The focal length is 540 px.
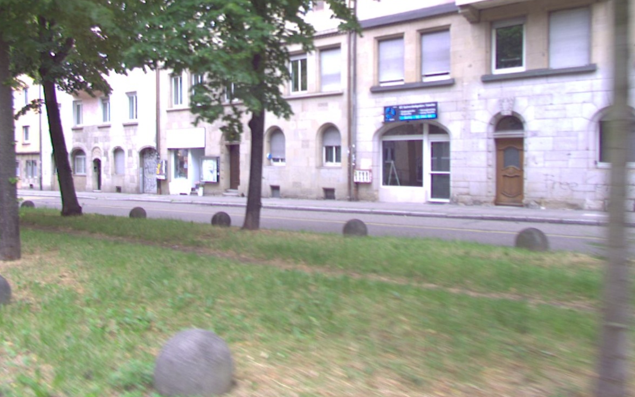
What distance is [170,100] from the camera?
29174mm

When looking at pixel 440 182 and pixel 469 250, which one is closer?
pixel 469 250

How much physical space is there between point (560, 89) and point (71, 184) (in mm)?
15041

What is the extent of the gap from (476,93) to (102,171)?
24968 mm

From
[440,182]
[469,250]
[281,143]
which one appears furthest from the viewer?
[281,143]

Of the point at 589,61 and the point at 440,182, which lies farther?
the point at 440,182

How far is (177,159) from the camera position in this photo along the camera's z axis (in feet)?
98.0

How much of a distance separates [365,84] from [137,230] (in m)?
12.3

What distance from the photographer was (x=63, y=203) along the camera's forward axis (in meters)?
15.5

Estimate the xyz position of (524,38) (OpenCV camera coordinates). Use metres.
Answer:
(6.68, -5.05, 17.51)

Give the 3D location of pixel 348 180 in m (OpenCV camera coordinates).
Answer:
(1.21, -0.72, 21.58)

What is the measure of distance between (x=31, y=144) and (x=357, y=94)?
31.4 m

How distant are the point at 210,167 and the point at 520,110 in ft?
49.9

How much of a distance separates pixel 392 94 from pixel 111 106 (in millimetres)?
20348

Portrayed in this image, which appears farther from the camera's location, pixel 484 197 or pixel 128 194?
pixel 128 194

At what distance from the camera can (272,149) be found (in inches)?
976

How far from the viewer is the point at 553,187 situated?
17.1 meters

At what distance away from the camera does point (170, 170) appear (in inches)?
1162

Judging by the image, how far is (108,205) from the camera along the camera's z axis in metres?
25.9

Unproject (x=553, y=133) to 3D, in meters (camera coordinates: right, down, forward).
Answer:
(7.25, -1.96, 16.96)

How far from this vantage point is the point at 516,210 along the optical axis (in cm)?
1695

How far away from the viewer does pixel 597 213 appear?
15546mm

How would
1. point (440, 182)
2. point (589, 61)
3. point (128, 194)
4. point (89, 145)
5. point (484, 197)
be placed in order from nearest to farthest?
1. point (589, 61)
2. point (484, 197)
3. point (440, 182)
4. point (128, 194)
5. point (89, 145)
